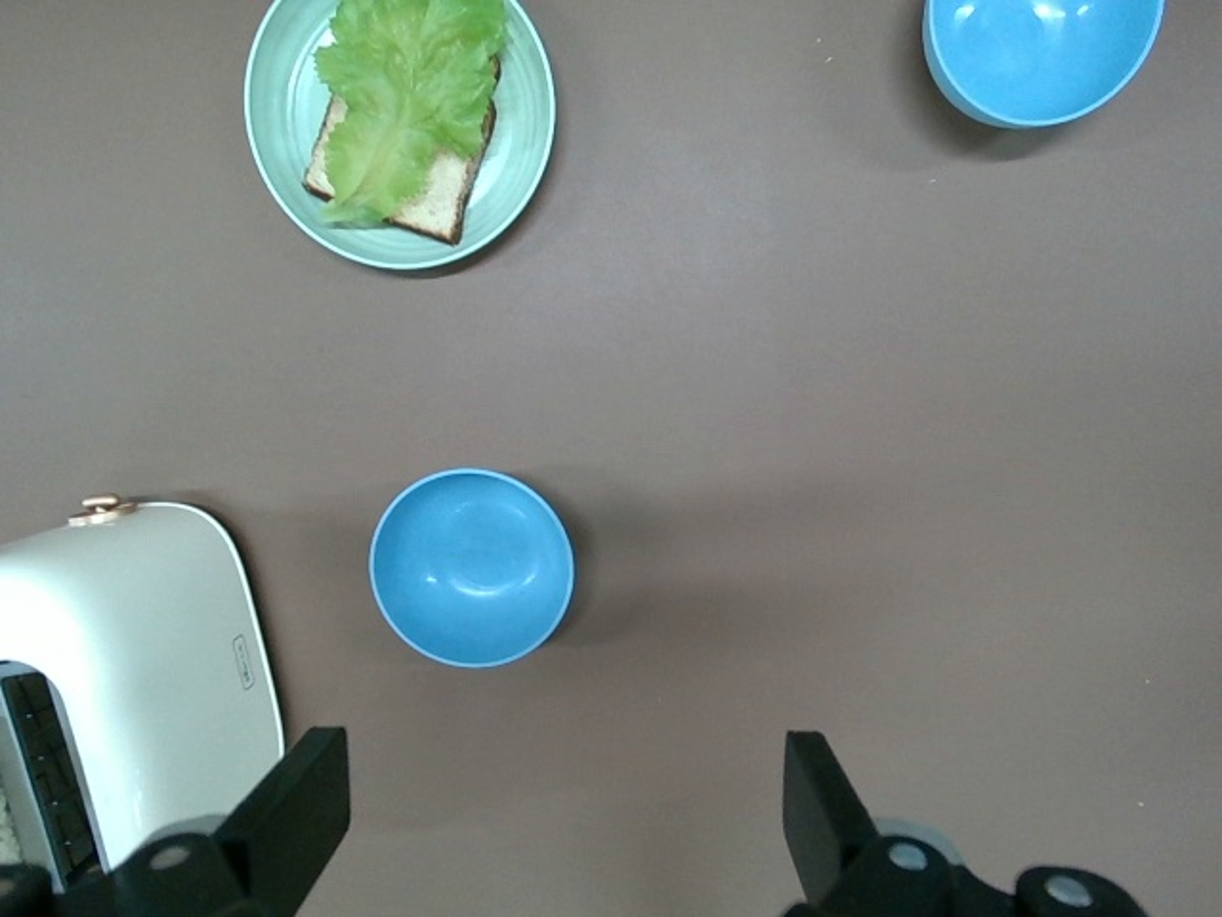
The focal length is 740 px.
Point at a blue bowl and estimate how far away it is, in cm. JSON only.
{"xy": [472, 568], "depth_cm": 52.4}
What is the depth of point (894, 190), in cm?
49.2
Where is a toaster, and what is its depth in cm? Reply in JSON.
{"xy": [134, 669], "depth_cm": 40.5}
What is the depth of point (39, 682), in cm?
44.3
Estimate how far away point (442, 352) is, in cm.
51.6
